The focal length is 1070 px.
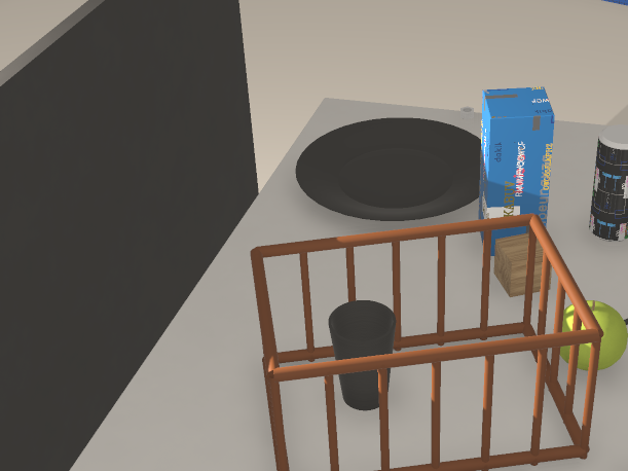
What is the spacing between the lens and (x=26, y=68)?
1100 mm

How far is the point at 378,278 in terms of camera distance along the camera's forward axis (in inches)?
49.54

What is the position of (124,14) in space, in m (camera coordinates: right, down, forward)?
(-0.228, -0.266, 1.283)

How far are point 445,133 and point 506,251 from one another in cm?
33.4

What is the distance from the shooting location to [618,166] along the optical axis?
122.8 cm

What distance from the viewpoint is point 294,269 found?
128.1 cm

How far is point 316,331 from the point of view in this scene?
1.184 metres

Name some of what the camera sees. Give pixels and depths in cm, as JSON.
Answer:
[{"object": "can", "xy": [617, 182], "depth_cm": 124.0}]

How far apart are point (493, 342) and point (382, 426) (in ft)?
0.411

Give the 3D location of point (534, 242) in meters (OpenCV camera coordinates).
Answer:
(0.223, 0.007, 1.091)

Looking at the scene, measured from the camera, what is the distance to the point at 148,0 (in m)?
1.336

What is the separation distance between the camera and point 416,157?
1472mm

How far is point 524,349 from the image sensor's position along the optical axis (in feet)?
3.019
